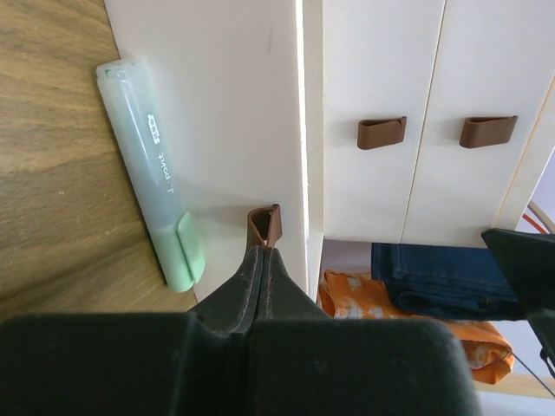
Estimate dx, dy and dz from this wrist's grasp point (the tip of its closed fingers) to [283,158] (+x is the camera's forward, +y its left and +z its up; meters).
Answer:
(0.003, -0.008, 0.043)

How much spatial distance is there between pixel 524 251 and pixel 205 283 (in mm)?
288

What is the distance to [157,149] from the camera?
0.147 m

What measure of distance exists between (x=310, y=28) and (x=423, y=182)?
0.155 m

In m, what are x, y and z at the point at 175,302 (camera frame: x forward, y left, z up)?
(0.200, 0.061, -0.053)

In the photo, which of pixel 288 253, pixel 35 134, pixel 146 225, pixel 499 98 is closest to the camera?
pixel 35 134

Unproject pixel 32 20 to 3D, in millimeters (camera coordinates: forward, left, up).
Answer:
(102, 75, 58)

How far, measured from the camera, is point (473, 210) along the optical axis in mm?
298

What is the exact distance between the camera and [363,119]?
263 mm

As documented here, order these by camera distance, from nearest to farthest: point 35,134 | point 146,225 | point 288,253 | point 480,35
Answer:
point 35,134 → point 146,225 → point 288,253 → point 480,35

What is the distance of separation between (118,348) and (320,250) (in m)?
0.296

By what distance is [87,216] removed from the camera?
127 mm

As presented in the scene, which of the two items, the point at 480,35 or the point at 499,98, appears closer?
the point at 480,35

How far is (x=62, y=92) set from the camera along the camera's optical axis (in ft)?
0.371

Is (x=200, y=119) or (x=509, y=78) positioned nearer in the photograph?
(x=200, y=119)

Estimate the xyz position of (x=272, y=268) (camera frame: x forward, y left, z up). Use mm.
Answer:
(115, 2, -19)

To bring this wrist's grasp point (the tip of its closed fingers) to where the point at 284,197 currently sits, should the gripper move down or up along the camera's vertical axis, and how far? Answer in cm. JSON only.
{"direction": "up", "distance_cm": 2.6}

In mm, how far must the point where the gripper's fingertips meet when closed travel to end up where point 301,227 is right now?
33

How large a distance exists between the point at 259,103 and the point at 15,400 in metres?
0.127

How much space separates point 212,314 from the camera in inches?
3.03

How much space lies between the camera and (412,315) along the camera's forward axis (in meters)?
0.569

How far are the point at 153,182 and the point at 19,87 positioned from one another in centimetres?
5.9

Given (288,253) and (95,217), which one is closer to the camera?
(95,217)

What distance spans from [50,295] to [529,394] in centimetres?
88.4

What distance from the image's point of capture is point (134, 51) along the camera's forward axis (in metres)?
0.135

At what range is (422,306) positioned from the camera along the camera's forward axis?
563mm

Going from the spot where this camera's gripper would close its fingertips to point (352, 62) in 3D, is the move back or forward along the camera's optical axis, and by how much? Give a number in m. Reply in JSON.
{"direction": "forward", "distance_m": 0.091}
